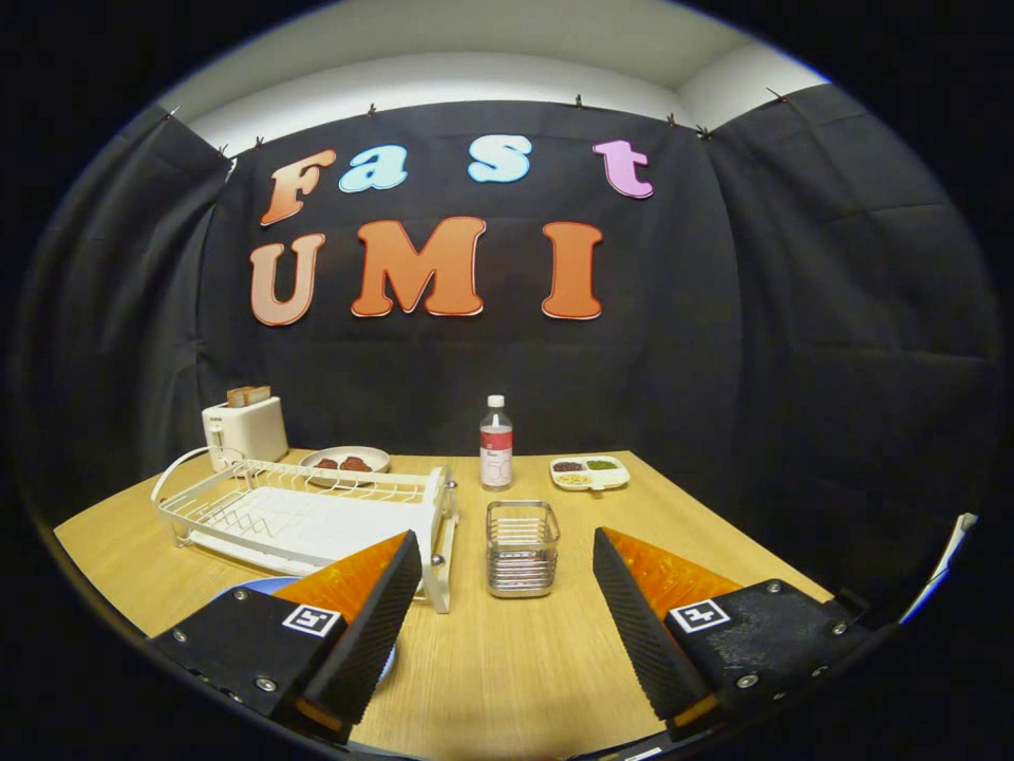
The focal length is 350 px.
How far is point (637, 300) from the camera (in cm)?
82.9
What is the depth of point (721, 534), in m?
0.383
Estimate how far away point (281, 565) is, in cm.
28.2
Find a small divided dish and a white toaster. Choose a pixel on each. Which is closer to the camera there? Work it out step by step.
Small divided dish: at (589, 470), depth ≈ 65.8 cm
White toaster: at (244, 428), depth ≈ 55.6 cm
Depths: 55.6 < 65.8
Answer: white toaster
